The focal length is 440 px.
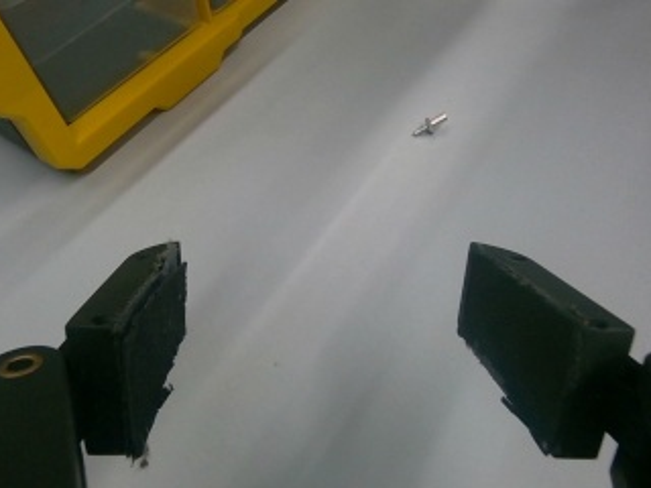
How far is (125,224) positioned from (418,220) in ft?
0.50

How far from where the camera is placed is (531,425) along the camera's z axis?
8.3cm

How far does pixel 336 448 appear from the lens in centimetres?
16.8

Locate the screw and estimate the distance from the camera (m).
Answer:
(428, 123), 0.260 m

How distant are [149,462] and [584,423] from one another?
15.2cm

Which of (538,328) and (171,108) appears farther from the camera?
(171,108)

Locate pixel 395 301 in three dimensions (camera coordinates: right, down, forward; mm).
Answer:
(31, 26, 202)

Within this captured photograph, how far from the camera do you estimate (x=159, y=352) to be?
0.08 m

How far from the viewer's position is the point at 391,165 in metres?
0.25

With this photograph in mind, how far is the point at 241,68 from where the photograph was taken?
0.975 feet

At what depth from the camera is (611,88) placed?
0.912ft

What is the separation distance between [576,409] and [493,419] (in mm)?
111

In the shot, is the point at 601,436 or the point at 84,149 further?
the point at 84,149

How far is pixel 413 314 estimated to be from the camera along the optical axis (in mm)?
199

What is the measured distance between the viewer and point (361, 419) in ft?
0.57

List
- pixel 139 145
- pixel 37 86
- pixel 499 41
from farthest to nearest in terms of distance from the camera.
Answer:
pixel 499 41 > pixel 139 145 > pixel 37 86

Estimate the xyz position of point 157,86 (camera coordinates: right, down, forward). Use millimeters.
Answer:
(-101, -95, 256)

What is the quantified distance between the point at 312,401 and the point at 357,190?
0.367ft
